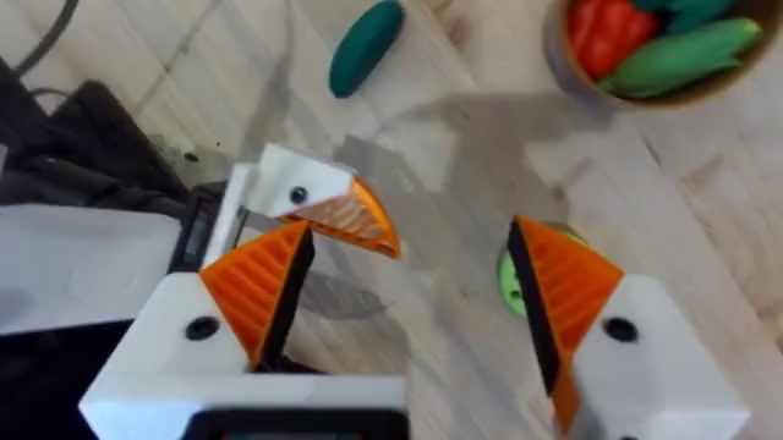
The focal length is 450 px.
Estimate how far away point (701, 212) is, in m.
0.395
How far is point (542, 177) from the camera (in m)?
0.404
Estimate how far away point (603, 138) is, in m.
0.391
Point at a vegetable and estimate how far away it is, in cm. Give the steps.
Location: (365, 47)
Opposite edges: (346, 33), (379, 59)
Apparent span = √((379 - 346)² + (59 - 33)²) = 42 px
Physical span ≈ 3.3 cm
Distance = focal length × physical span / apparent span = 450 × 3.3 / 42 = 35.4 cm
